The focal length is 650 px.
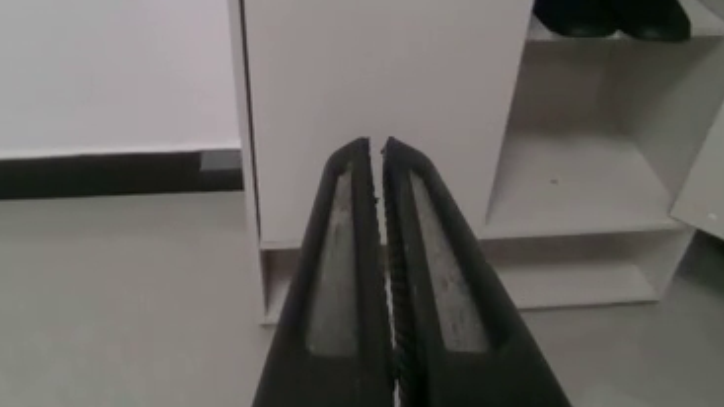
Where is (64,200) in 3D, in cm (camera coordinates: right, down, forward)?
(-39.2, -0.4, 83.0)

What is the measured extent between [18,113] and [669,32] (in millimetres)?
714

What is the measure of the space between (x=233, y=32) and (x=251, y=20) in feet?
0.051

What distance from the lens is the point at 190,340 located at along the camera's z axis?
70.5 cm

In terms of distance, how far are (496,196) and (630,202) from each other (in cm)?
14.6

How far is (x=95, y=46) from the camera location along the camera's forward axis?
2.371 ft

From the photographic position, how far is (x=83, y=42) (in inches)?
28.32

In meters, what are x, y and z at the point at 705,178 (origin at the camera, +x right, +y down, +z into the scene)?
(0.332, -0.024, 0.648)

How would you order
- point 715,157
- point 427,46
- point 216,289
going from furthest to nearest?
1. point 216,289
2. point 715,157
3. point 427,46

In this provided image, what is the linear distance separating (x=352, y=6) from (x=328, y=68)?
53 mm

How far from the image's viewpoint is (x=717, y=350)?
754 mm

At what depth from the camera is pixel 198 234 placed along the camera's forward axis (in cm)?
80.7

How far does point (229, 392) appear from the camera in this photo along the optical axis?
0.664 meters

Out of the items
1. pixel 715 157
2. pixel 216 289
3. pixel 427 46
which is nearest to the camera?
pixel 427 46

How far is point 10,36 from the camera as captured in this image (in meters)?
0.703

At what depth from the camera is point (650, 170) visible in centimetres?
75.1

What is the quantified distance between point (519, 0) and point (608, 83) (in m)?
0.386

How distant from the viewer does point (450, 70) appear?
527 millimetres

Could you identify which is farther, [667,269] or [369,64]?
[667,269]

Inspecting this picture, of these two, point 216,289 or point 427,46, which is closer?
point 427,46

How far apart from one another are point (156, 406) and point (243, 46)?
1.257 feet

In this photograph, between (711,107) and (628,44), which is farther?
(628,44)

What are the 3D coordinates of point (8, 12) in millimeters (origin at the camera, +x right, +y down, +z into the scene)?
(-389, -210, 685)
